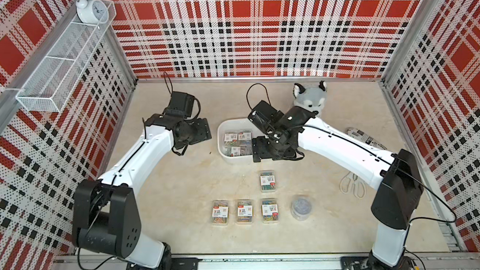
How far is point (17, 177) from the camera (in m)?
0.653
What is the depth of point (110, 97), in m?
1.106
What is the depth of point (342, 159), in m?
0.522
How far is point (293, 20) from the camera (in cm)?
106.7
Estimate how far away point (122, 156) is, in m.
0.998
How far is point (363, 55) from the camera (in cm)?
119.3
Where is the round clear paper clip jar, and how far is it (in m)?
(300, 208), 0.842 m
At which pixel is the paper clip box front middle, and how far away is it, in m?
(221, 208), 0.848 m
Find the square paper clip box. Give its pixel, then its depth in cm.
(270, 208), 84.4 cm
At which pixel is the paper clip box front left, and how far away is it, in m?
(245, 207), 0.846 m
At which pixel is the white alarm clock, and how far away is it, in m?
(90, 10), 0.810 m
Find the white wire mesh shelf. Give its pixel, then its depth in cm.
(48, 88), 69.6 cm
